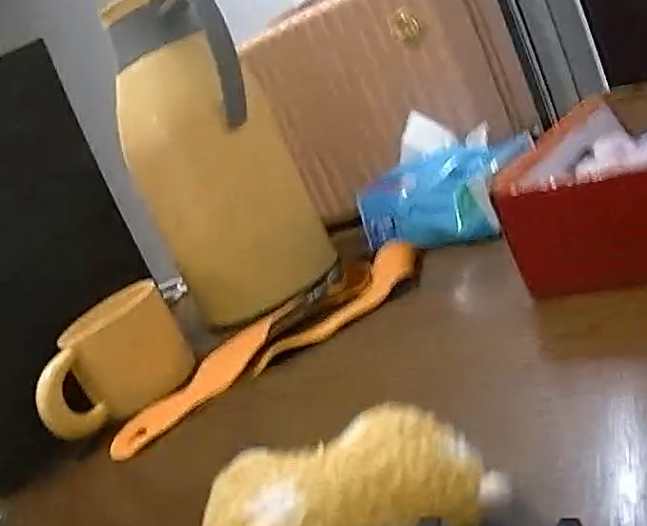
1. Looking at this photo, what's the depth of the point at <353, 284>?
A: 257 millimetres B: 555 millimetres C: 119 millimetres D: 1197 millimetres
B
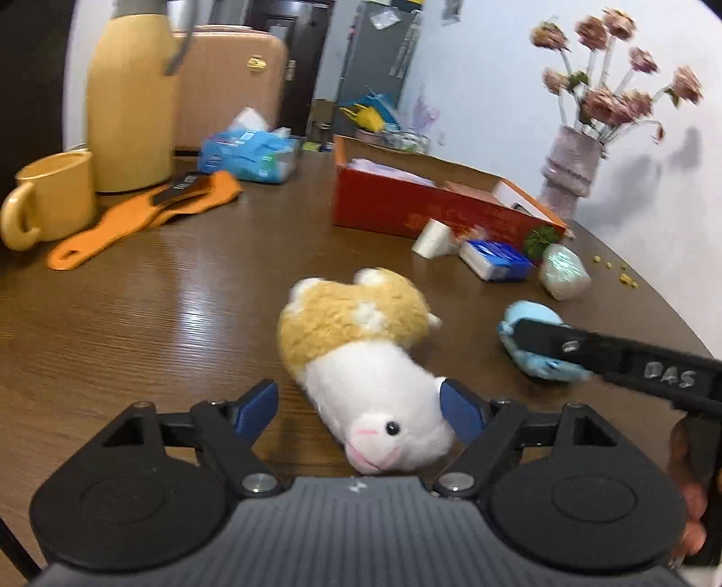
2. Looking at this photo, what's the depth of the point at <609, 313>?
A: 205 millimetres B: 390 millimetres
B
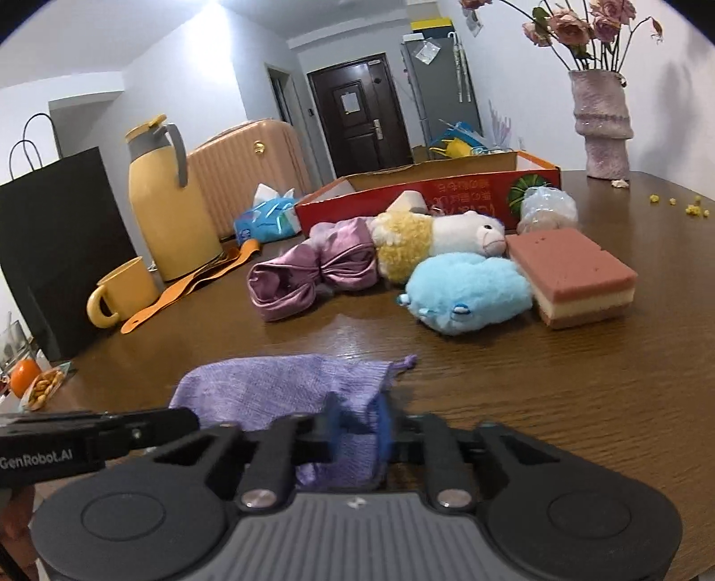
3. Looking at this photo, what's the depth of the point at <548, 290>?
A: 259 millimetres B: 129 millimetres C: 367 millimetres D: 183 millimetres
D
